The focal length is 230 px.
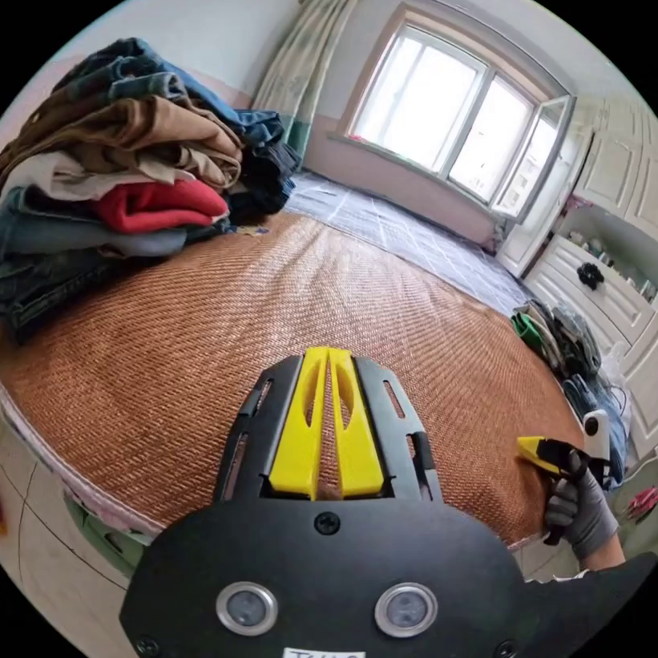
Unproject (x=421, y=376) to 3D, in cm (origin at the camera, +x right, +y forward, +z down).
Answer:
(25.4, 57.6, 12.5)

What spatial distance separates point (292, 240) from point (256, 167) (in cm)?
34.8

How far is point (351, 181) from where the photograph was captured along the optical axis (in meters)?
3.808

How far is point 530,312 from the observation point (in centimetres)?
138.7

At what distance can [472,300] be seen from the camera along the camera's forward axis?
1.365m

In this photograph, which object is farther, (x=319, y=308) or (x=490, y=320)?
(x=490, y=320)

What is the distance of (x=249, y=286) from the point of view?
1.926 feet

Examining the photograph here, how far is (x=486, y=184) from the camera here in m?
3.716

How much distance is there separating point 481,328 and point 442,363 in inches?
24.93

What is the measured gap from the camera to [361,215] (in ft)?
6.462

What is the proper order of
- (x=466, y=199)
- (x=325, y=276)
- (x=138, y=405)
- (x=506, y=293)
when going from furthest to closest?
(x=466, y=199) → (x=506, y=293) → (x=325, y=276) → (x=138, y=405)

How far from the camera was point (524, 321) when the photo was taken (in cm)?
127.0

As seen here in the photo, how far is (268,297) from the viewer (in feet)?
1.918

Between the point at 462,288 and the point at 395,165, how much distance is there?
344.7 cm

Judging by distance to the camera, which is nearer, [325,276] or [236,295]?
[236,295]

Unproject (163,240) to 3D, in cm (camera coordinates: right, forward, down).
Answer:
(-43.4, 48.3, -24.3)

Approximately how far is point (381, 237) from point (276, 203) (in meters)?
0.846

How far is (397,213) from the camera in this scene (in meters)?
3.198

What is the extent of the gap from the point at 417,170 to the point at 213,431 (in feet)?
16.010

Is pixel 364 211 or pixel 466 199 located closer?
pixel 364 211

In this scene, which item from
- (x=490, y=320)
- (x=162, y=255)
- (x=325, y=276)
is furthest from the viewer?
(x=490, y=320)

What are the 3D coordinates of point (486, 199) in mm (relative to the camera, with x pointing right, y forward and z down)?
(3488, 3912, -3002)

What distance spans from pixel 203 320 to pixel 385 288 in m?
0.701
